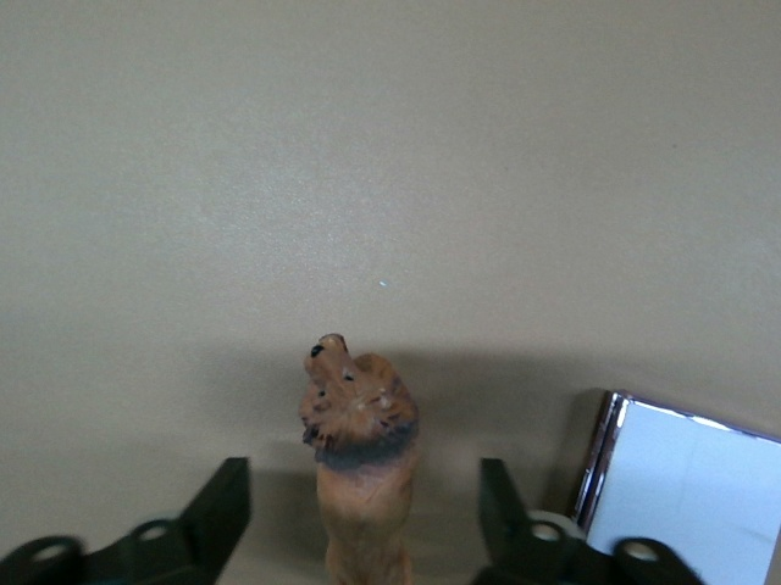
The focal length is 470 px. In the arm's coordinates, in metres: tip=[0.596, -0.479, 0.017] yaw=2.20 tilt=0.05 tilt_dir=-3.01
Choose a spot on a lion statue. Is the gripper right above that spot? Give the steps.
Lion statue: at (360, 455)
Going straight down, the gripper lands at: (364, 476)
Offset right in the image ≈ 0.001 m
Offset up in the image ≈ 0.022 m
Image right, in the arm's axes = (cos(yaw), sin(yaw)) = (cos(2.20), sin(2.20)) = (-0.589, 0.808)
Image up, in the arm's axes = (-sin(yaw), cos(yaw)) = (-0.808, -0.589)
Move = offset right × image right + offset up × image up = 0.001 × (-0.589, 0.808) + 0.022 × (-0.808, -0.589) = (-0.018, -0.012) m
Target = tip + move = (0.596, -0.479) + (-0.018, -0.012) = (0.578, -0.491) m
Length of the move = √((-0.018)² + (-0.012)²) = 0.022 m
Lined up (within 0.02 m)? 0.022 ≥ 0.02, so no
